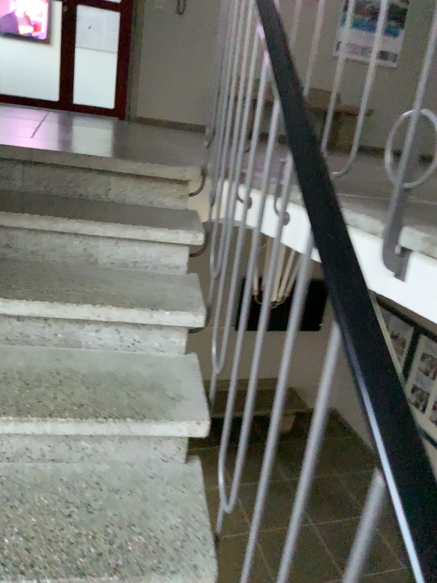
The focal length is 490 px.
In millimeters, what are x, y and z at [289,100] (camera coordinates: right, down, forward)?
(132, -341, 896)

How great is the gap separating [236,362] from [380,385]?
61 centimetres

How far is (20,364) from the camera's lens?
1322 mm

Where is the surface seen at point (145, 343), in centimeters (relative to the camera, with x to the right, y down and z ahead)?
(-22, 18, 146)

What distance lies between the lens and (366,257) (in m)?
1.40

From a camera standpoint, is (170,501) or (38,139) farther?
(38,139)

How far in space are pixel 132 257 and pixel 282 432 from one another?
1.02m

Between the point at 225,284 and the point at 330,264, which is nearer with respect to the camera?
the point at 330,264

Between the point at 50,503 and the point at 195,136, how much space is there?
1.93m

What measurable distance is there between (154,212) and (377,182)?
112cm

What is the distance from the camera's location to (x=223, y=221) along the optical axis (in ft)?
4.34

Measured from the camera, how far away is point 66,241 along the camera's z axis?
5.28 ft

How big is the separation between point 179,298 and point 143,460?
48 cm

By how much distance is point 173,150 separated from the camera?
223cm

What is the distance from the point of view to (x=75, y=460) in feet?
4.03

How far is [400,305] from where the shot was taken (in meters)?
1.24

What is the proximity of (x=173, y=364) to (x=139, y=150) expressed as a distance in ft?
3.85

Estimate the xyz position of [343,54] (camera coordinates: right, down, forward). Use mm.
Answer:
(360, -659, 1391)

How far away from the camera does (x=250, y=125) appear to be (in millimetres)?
1113

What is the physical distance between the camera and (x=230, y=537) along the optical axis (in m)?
0.99

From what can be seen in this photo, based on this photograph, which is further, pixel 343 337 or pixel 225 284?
pixel 225 284

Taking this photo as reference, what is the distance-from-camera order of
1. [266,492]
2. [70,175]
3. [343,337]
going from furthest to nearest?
[70,175] > [266,492] > [343,337]

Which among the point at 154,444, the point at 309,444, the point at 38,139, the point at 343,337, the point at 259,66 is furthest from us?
the point at 38,139
